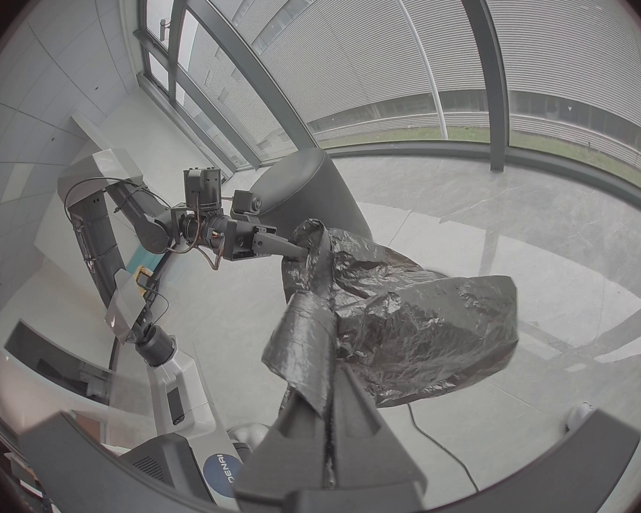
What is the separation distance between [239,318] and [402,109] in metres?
1.494

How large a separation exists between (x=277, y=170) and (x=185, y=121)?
3699 millimetres

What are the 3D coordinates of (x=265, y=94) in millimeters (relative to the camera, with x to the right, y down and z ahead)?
(-432, -1238, 1185)

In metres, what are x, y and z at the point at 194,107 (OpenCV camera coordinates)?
(-1.926, -2.257, 2.155)

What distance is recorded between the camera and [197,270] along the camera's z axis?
1.815 meters

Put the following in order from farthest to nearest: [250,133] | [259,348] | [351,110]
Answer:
[250,133], [351,110], [259,348]

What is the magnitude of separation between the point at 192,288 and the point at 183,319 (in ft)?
1.048

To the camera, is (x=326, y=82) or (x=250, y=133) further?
(x=250, y=133)

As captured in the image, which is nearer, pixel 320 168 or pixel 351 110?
pixel 320 168

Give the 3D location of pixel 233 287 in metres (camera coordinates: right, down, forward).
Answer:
(-0.593, 0.208, 1.233)

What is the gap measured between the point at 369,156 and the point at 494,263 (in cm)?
107.4

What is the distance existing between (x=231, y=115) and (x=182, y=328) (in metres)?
2.406

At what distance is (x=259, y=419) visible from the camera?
2.002ft

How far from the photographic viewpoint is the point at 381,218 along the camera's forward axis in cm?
87.5

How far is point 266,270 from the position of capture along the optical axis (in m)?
1.129

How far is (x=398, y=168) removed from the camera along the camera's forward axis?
1.010 m

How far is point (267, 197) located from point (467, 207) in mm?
753

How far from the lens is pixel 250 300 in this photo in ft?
3.445

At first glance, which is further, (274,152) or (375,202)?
(274,152)

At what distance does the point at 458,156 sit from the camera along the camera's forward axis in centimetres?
80.1

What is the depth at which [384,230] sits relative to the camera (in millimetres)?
825

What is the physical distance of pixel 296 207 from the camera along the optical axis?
47.7 centimetres

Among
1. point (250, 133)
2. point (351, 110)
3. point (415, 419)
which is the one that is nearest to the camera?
point (415, 419)
